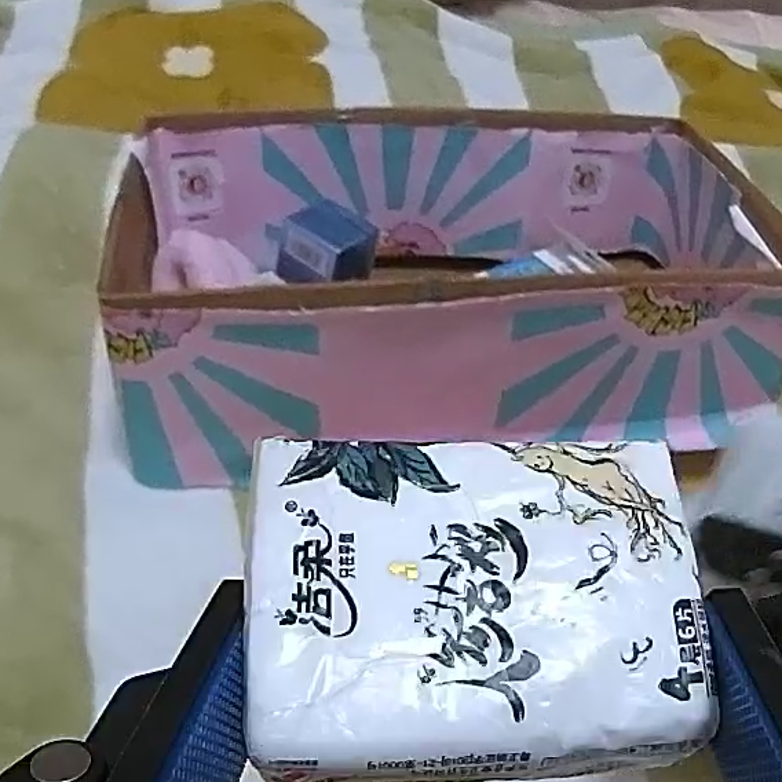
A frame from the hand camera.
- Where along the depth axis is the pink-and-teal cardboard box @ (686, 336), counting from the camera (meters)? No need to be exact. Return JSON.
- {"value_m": 0.38}
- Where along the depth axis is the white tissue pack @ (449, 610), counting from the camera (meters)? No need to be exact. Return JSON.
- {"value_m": 0.11}
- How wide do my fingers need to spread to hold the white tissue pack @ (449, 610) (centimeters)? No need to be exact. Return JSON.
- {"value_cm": 6}
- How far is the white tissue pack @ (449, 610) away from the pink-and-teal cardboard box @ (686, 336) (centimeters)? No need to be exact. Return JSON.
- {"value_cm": 29}
